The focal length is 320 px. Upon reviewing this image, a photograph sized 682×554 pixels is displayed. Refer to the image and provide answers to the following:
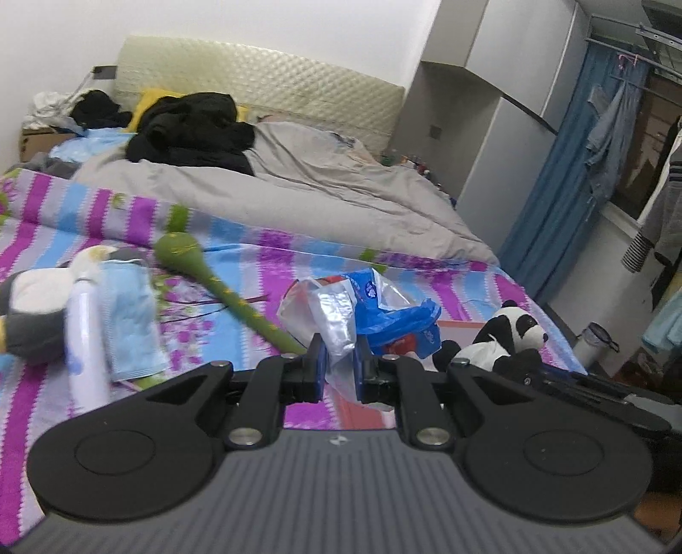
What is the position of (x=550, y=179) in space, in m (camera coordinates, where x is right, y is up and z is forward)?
(1.702, 0.714, 2.097)

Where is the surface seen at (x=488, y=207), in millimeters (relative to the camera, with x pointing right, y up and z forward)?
(1114, 453, 2185)

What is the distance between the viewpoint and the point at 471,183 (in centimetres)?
200.0

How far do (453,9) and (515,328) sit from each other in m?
2.223

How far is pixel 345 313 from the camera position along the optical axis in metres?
0.146

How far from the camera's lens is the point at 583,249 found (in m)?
1.933

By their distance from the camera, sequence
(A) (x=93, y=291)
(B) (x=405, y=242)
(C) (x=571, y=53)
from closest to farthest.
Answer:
1. (A) (x=93, y=291)
2. (B) (x=405, y=242)
3. (C) (x=571, y=53)

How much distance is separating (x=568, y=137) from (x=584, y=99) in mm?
374

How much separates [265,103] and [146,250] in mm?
1492

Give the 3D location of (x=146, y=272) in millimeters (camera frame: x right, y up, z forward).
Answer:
(-327, -8, 470)

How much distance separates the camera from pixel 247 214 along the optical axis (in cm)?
73.7

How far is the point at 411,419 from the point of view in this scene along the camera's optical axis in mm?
64

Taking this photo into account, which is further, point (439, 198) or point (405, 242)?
point (439, 198)

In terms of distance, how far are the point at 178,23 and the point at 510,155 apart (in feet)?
7.898

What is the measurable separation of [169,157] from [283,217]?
0.489 metres

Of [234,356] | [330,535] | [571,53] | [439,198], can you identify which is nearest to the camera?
[330,535]

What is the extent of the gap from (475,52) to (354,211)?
56.58 inches

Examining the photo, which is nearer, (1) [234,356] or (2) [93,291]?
(2) [93,291]

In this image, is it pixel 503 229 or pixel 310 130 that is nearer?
pixel 310 130

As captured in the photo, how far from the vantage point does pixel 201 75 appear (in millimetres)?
1533

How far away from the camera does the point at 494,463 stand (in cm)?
4.6

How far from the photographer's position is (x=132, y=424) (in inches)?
2.10

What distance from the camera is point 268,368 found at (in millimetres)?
90
